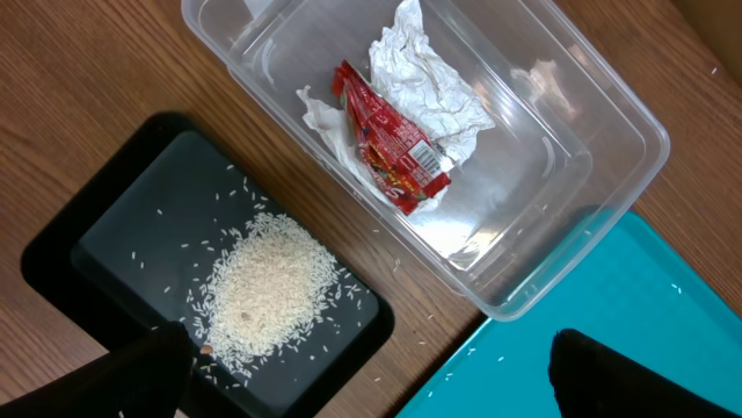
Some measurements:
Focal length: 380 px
what is distance between the red wrapper at (400, 156) and the black tray at (166, 174)
Use inches. Answer: 8.3
Can u tell how long the red wrapper is
Use inches. Answer: 5.1
